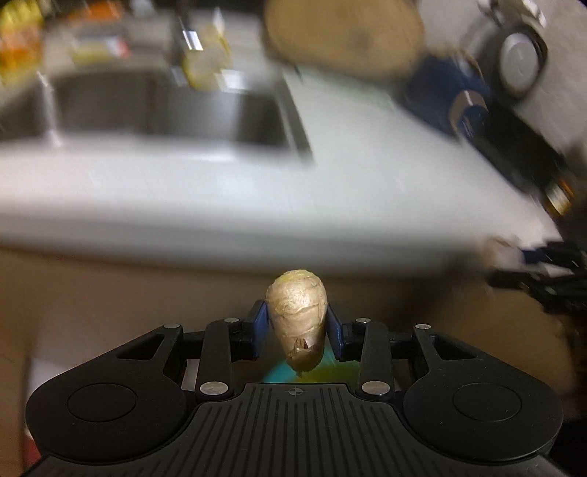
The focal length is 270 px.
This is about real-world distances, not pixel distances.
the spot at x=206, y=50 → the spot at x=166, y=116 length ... 176 millimetres.
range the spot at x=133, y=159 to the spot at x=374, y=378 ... 266 millimetres.
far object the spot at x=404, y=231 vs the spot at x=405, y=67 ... The spot at x=405, y=67.
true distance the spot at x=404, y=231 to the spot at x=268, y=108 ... 391 millimetres.
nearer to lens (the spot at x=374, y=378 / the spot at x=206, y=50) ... The spot at x=374, y=378.
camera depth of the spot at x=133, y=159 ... 225 millimetres.
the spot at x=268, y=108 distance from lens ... 506 millimetres.
